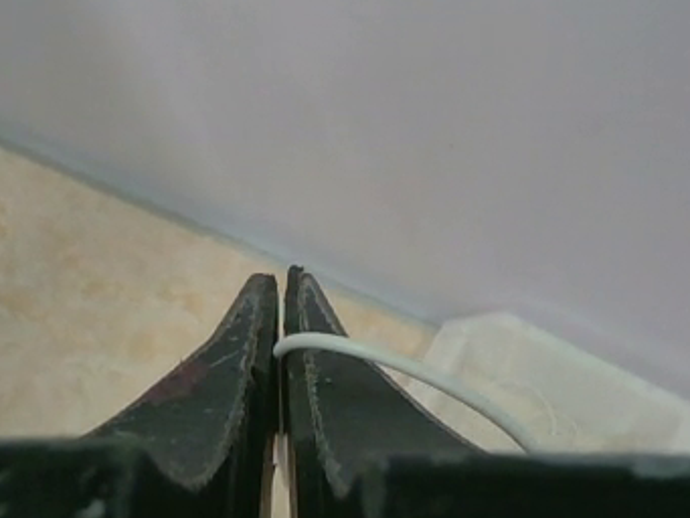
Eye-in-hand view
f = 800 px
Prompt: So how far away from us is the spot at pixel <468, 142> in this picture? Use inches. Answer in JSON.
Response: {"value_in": 19.7}

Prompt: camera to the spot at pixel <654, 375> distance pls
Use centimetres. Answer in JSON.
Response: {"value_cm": 59.1}

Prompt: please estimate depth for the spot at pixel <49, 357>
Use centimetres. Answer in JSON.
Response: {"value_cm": 62.8}

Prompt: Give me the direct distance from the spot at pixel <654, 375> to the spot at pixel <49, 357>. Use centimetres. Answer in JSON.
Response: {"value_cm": 45.9}

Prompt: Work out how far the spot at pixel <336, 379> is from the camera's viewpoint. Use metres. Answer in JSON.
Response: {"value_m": 0.095}

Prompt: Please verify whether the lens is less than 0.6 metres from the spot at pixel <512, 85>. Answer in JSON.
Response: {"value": true}

